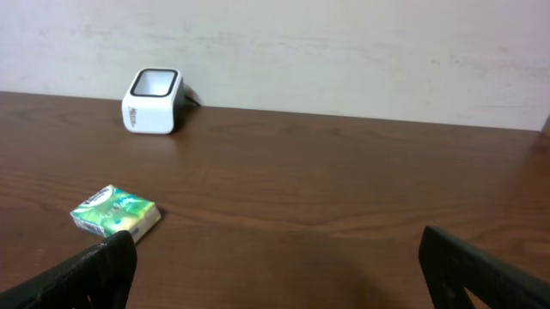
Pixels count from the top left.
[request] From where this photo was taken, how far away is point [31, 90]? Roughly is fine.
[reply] 62cm.
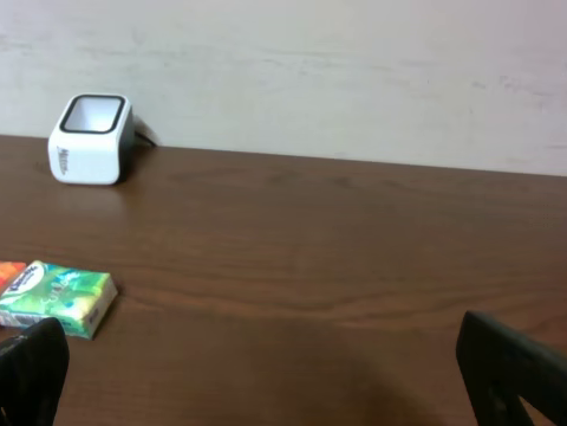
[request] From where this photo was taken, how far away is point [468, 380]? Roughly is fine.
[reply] 10cm.
